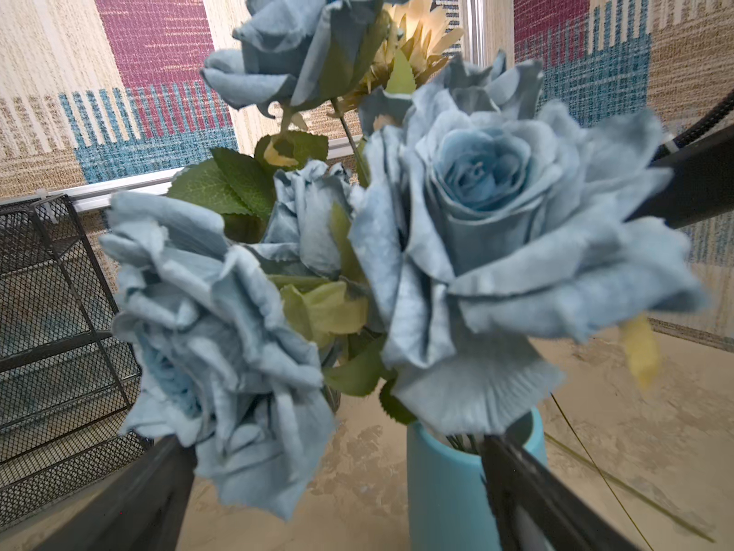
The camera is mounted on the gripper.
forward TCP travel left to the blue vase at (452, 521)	2.5 cm
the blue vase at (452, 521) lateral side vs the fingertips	Right
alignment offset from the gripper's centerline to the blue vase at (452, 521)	Right 5.9 cm; down 9.4 cm
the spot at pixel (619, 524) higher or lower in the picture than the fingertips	Lower
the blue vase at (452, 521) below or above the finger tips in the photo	Below
